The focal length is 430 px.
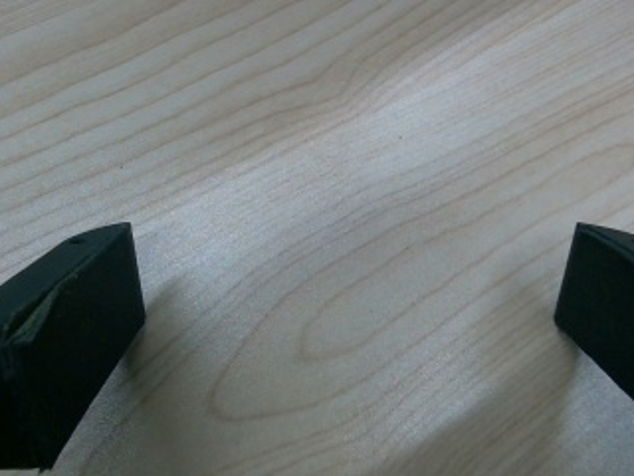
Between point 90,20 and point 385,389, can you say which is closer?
point 385,389

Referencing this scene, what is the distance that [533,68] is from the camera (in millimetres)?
96

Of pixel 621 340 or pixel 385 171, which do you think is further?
pixel 385 171

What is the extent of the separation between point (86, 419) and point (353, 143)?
0.222 ft

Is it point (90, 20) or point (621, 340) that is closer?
point (621, 340)

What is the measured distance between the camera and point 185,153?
0.09m

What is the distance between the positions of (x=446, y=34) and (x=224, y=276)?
0.244ft

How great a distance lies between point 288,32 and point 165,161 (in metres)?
0.04

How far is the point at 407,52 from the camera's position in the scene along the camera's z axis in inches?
3.81

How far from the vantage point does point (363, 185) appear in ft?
0.27

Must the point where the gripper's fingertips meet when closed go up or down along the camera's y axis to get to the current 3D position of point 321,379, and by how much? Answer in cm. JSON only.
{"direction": "down", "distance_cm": 2.1}

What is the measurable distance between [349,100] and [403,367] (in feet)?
0.18

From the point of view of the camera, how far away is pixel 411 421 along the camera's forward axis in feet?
0.22

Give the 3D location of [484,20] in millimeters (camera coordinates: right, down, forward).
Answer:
(39, -51, 101)

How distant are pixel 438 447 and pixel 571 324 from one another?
2.9cm

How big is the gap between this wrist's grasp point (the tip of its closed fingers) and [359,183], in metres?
0.03

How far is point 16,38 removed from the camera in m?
0.10

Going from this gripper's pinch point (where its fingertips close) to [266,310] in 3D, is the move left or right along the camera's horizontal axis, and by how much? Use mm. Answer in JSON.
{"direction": "left", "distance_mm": 18}

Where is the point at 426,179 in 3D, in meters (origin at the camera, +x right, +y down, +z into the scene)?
(0.021, -0.011, 0.084)

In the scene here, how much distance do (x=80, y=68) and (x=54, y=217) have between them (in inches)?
1.43

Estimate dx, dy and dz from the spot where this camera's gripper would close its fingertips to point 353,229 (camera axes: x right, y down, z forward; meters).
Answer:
(-0.002, -0.004, -0.032)

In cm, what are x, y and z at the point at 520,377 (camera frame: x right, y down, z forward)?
(3.3, 2.3, 7.1)

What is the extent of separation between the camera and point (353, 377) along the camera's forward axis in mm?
70

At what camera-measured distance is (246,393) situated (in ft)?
0.23

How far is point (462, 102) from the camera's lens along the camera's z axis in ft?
0.30
